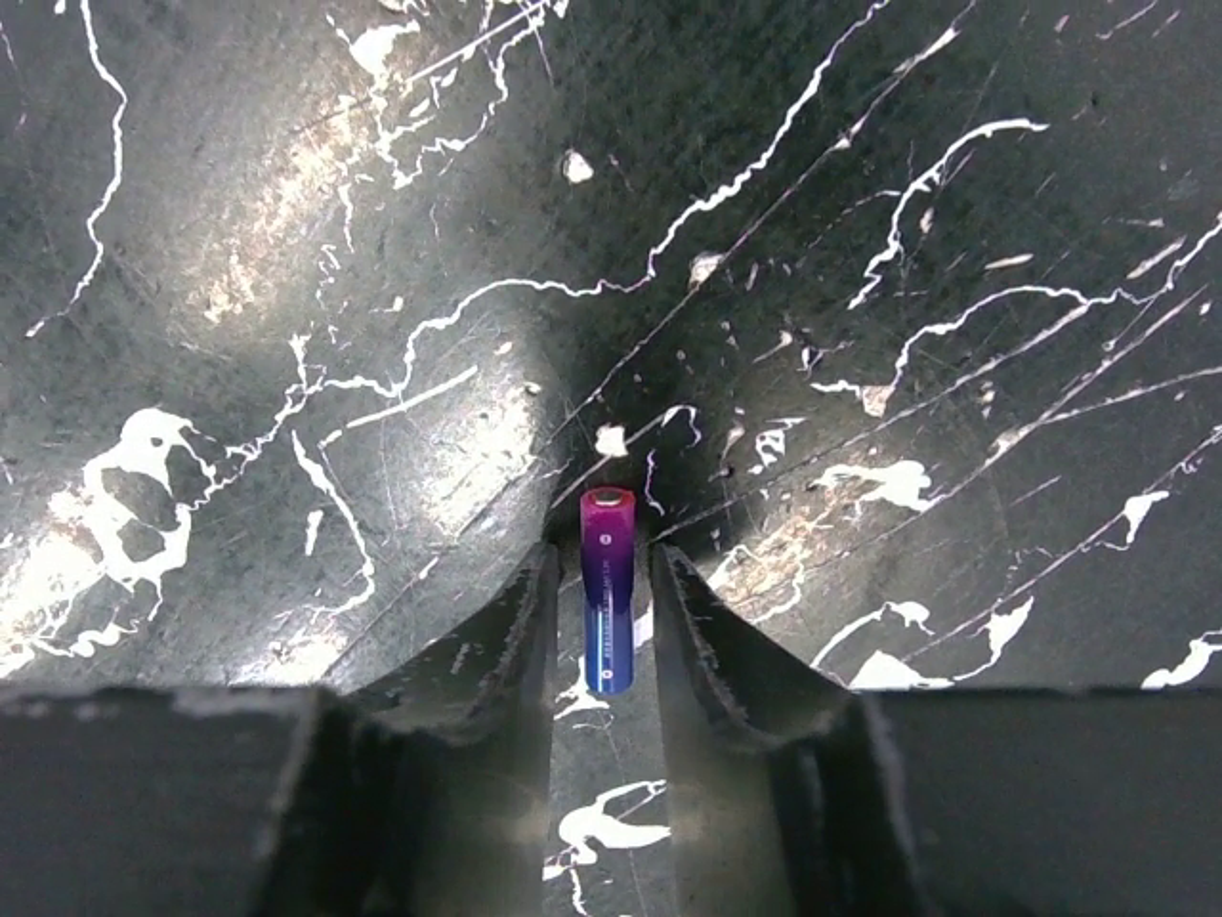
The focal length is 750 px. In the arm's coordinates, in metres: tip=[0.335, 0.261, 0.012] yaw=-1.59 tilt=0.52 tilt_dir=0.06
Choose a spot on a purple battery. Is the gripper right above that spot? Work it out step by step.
Purple battery: pixel (608, 621)
Spot straight below the gripper: (609, 564)
Error right in the image ≈ -0.001 m
Error up in the image ≈ -0.011 m
Image right, in the arm's axes = (cos(yaw), sin(yaw)) = (cos(-1.59), sin(-1.59)) = (-0.019, -1.000)
Image up, in the arm's axes = (-sin(yaw), cos(yaw)) = (1.000, -0.019)
Move = error right · image right + error up · image up = -0.001 · (-0.019, -1.000) + (-0.011) · (1.000, -0.019) = (-0.011, 0.001) m
Target = tip + move = (0.335, 0.261) + (-0.011, 0.001) = (0.324, 0.262) m
Length of the move = √((-0.011)² + 0.001²) = 0.011 m
Lined up (within 0.02 m)? 0.011 < 0.02, so yes
